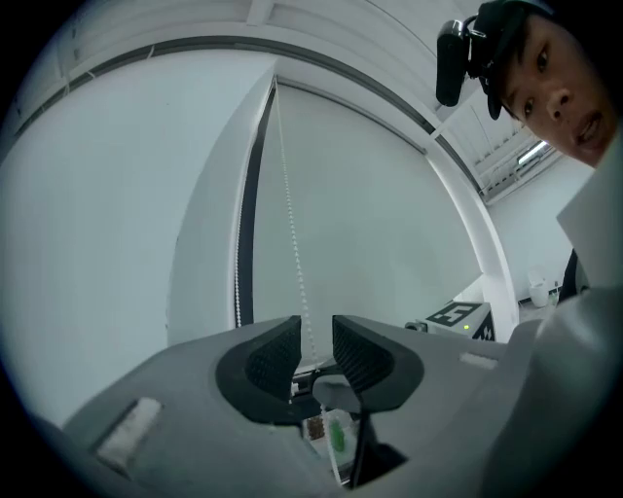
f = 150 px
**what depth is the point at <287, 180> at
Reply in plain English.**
The z-distance from the camera to the point at <287, 180> is 0.327 m.

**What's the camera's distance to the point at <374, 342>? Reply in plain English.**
The distance between the lens and the point at <374, 342> is 0.064 m.

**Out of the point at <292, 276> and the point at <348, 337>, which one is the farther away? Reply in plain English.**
Between the point at <348, 337> and the point at <292, 276>, the one that lies farther from the camera is the point at <292, 276>.

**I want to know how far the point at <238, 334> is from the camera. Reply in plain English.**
The camera's distance to the point at <238, 334> comes out to 0.071 m.

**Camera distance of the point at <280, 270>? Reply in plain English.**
The photo places the point at <280, 270> at a depth of 0.246 m.

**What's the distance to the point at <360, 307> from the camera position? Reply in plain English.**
From the lens, the point at <360, 307> is about 0.269 m away.

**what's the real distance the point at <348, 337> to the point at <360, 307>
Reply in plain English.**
A string stretched from the point at <348, 337> to the point at <360, 307> would measure 0.202 m.

